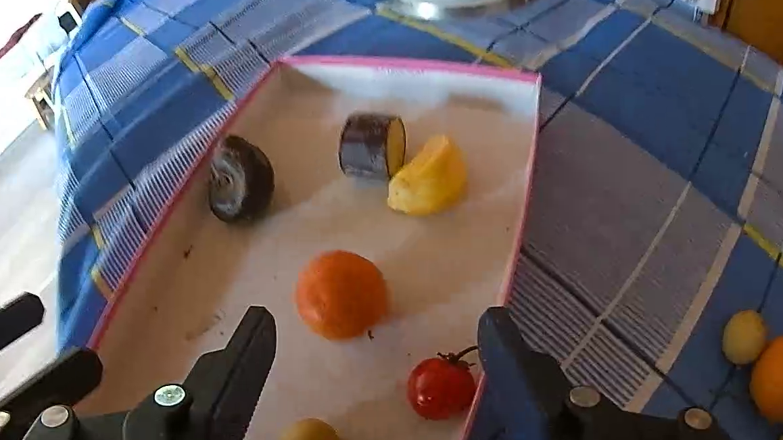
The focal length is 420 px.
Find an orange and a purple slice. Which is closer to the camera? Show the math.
Orange: at (343, 293), depth: about 16.4 cm
Purple slice: at (372, 147), depth: about 21.2 cm
Comparison: 16.4 < 21.2
Closer to the camera: orange
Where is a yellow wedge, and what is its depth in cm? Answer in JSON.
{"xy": [429, 170], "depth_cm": 19.9}
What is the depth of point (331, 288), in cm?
16.4
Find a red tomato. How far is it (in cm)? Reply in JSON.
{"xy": [441, 388], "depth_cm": 14.6}
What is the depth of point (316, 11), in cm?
37.8
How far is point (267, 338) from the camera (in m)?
0.11
